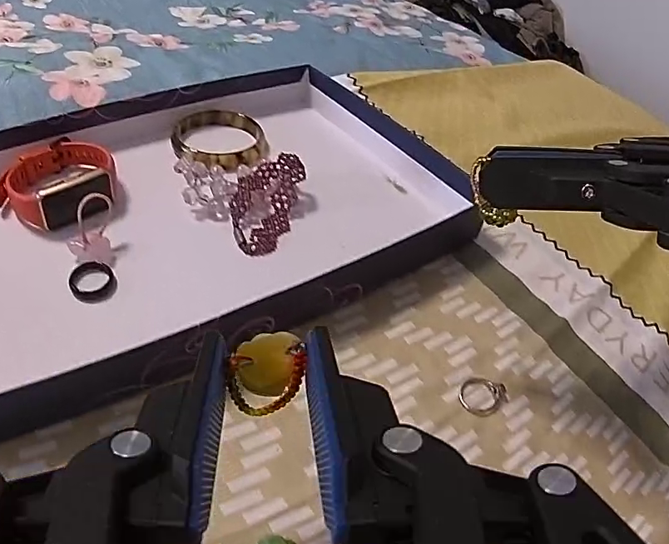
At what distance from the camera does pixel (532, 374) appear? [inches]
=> 9.2 inches or so.
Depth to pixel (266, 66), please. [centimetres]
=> 60.0 centimetres, roughly.
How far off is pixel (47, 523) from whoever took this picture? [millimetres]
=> Around 64 millimetres.
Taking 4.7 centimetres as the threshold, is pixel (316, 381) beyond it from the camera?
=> Yes
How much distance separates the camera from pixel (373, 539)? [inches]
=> 2.8 inches.
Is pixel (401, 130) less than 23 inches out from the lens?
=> Yes
